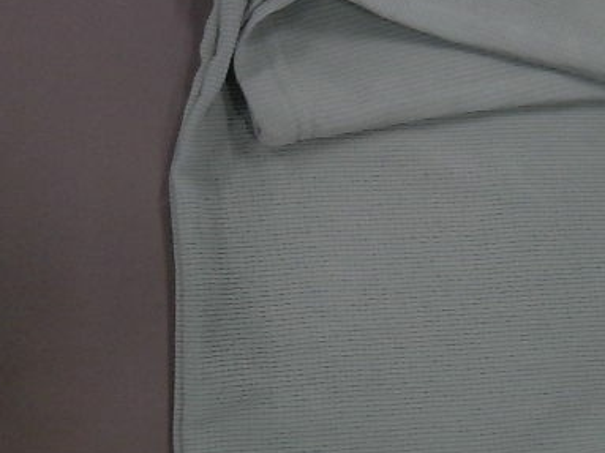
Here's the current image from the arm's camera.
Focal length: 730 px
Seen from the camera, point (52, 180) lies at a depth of 28.3 cm.
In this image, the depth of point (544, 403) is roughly 27.9 cm.
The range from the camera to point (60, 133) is 28.6 cm.
